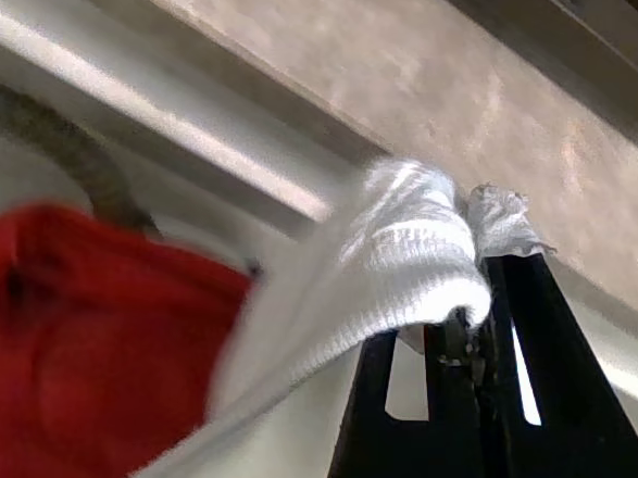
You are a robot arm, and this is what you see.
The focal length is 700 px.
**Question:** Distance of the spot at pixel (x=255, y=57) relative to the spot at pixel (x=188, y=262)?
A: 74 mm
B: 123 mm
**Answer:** B

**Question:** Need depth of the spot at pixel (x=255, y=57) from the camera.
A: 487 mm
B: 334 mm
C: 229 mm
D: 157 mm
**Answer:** B

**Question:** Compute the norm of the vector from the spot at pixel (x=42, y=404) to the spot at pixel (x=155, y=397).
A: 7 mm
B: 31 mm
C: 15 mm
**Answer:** B

